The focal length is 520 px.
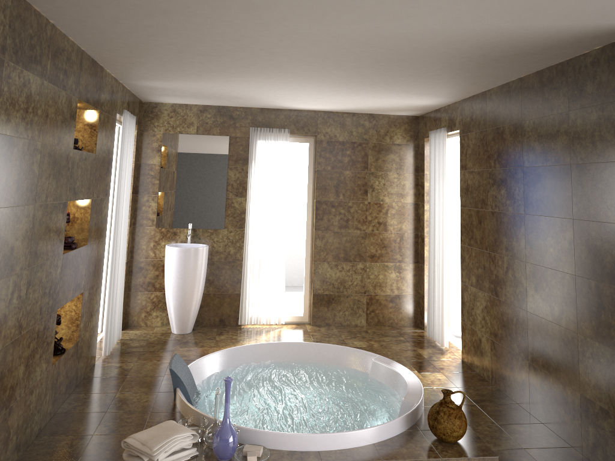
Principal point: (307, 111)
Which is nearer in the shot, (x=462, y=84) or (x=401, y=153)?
(x=462, y=84)

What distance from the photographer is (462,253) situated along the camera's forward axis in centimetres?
502

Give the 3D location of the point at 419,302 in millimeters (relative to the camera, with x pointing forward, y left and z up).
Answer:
(6116, -1320, -2259)

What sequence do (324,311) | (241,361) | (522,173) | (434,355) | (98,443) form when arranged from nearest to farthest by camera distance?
(98,443)
(522,173)
(241,361)
(434,355)
(324,311)

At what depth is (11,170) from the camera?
2.65 metres

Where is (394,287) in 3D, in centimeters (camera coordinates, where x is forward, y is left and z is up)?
(614, -103, -208)

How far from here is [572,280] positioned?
338cm

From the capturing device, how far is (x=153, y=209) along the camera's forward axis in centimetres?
590

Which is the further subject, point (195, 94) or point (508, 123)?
point (195, 94)

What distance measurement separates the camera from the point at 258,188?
6.08 m

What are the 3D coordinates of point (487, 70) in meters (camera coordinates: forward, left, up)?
(3.95, -1.37, 0.31)

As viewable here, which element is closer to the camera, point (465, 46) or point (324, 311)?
point (465, 46)

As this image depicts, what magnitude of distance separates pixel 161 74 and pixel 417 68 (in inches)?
84.8

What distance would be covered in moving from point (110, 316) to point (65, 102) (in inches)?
91.5

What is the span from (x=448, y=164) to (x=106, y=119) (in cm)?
383

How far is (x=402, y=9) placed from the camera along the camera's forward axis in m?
2.68

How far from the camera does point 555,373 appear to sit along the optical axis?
3.51 m

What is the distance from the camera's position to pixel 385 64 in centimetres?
386

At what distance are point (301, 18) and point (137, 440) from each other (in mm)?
2416

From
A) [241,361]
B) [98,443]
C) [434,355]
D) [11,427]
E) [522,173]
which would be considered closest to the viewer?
[11,427]

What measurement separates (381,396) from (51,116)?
301 centimetres

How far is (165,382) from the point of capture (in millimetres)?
3820

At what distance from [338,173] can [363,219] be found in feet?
2.06
